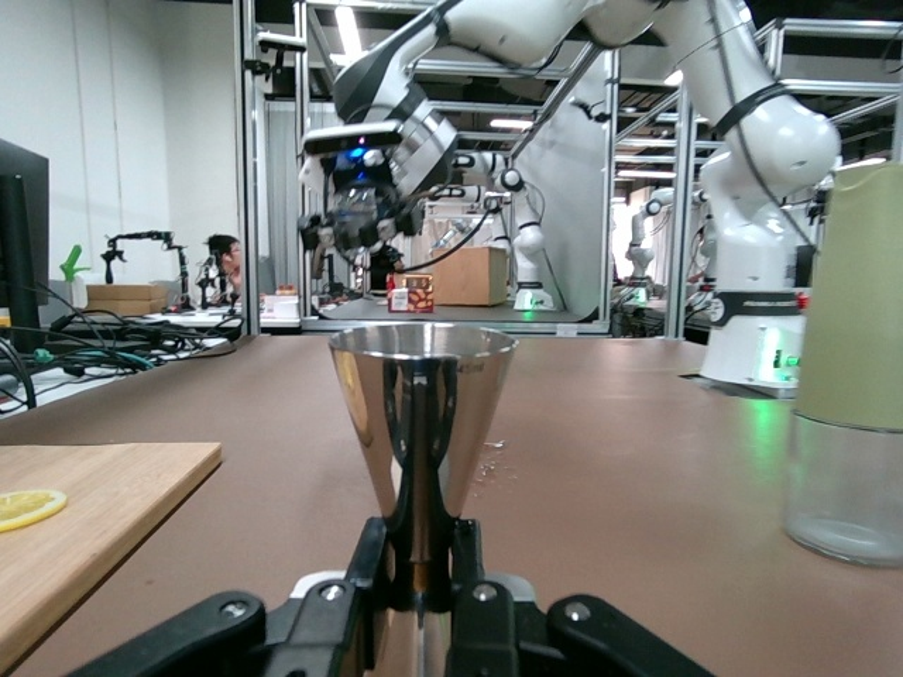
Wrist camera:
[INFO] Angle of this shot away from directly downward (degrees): 84
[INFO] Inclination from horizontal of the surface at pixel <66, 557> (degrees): 1
